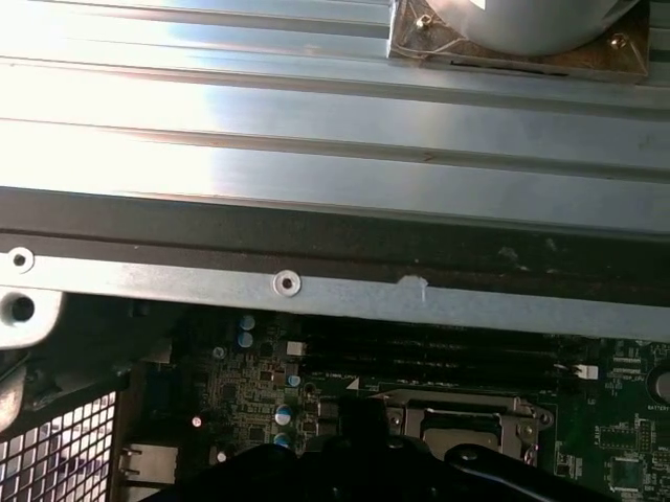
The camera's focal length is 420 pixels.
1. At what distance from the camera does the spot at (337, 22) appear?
26.4cm
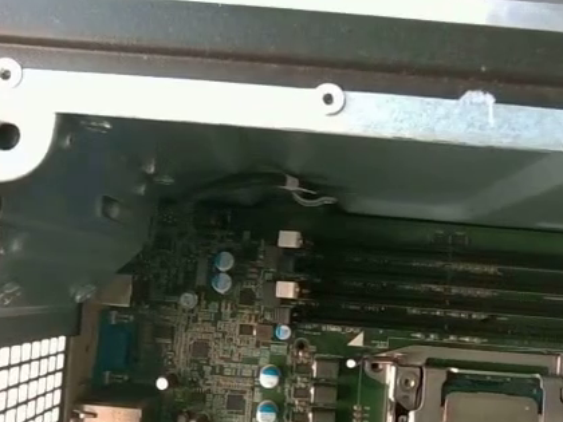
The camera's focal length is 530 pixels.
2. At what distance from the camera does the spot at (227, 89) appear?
8.3cm
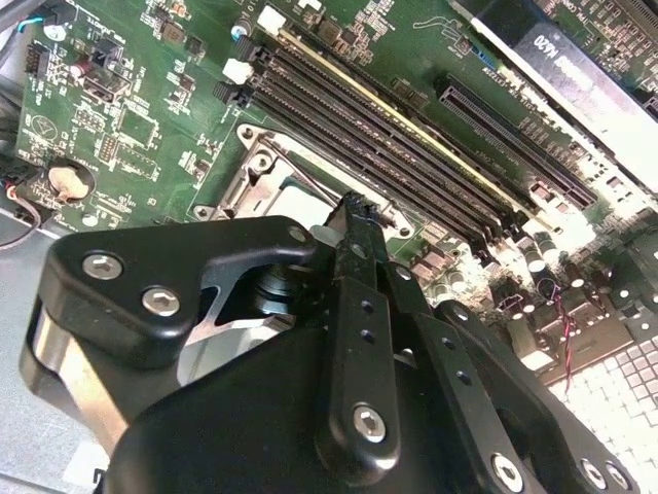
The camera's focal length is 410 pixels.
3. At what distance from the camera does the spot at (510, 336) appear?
24.5cm
